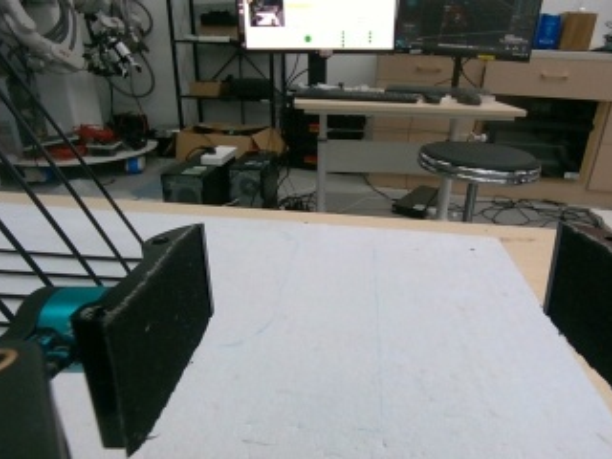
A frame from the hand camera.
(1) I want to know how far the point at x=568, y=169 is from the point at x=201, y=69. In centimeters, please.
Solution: Approx. 274.7 centimeters.
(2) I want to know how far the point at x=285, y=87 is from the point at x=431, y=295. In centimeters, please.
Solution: Approx. 312.1 centimeters.
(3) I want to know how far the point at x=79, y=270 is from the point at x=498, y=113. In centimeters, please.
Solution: Approx. 142.4 centimeters.
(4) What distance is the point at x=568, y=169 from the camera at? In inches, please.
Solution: Approx. 96.4 inches.
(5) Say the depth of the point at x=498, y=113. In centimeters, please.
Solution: Approx. 140.0 centimeters.
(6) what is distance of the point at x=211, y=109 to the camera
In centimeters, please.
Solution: Approx. 340.8 centimeters.
